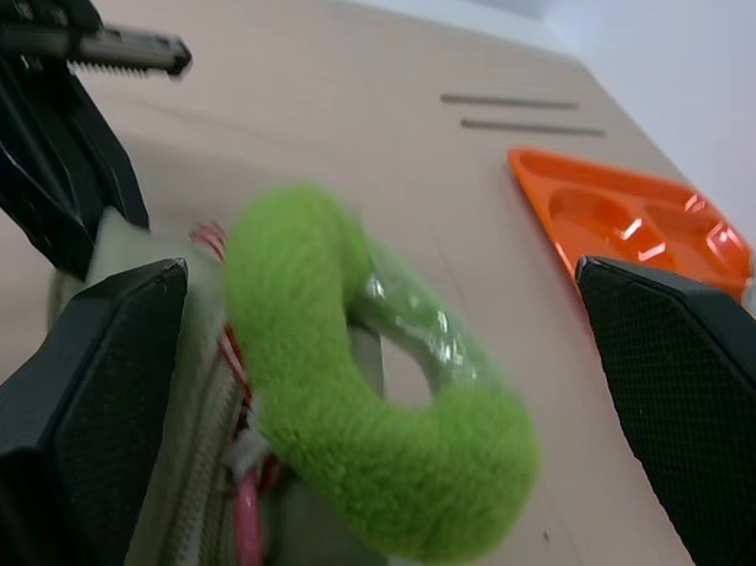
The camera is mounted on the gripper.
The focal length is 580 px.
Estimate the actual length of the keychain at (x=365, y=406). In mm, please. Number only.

64

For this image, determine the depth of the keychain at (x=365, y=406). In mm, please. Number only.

87

